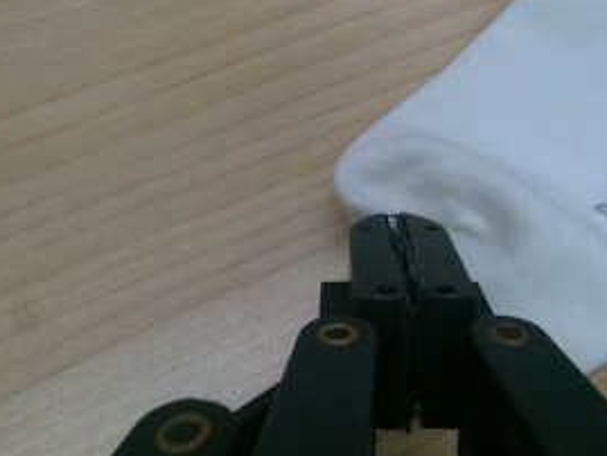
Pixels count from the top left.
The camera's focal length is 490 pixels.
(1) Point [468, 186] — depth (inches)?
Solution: about 4.0 inches
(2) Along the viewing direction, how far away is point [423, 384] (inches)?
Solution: about 3.0 inches
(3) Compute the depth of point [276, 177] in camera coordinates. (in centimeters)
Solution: about 13.0 centimeters
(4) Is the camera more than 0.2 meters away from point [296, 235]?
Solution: nope
